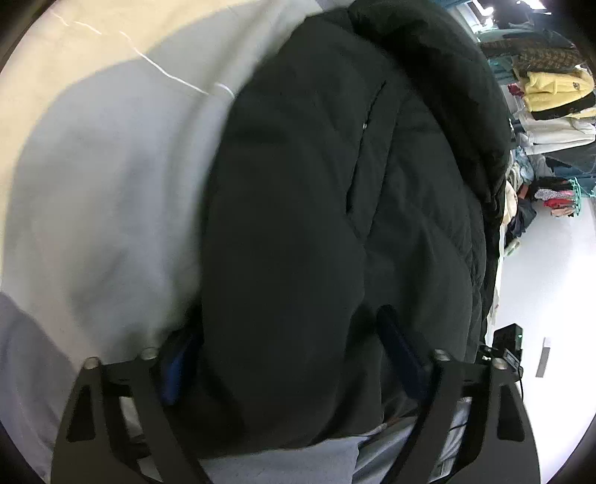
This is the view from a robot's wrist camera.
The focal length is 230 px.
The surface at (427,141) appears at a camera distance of 0.199 m.
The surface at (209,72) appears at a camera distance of 0.115 m.
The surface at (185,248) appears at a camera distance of 0.106 m.
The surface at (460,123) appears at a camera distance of 0.211 m.
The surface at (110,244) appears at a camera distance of 0.089 m.
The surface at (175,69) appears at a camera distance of 0.103 m.
